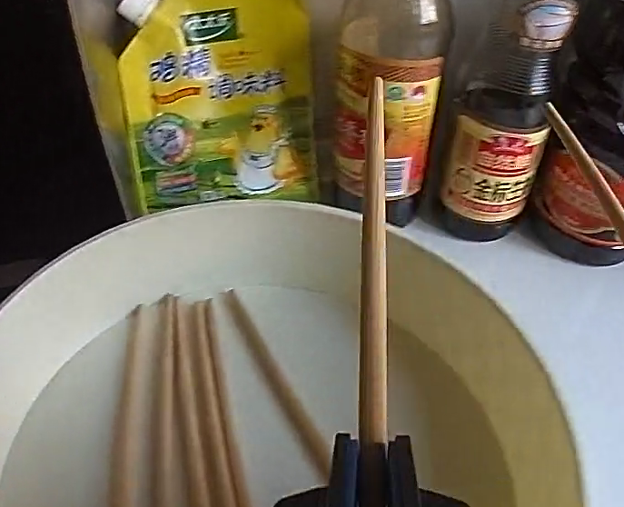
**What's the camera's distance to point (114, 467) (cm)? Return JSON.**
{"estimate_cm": 25.1}

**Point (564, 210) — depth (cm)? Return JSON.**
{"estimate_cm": 35.2}

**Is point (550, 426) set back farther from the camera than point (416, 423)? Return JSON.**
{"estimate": false}

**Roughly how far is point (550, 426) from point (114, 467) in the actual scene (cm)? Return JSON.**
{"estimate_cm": 20.8}

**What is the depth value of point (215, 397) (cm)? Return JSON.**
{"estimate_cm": 27.5}

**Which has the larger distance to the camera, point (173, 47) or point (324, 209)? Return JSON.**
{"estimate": "point (173, 47)"}

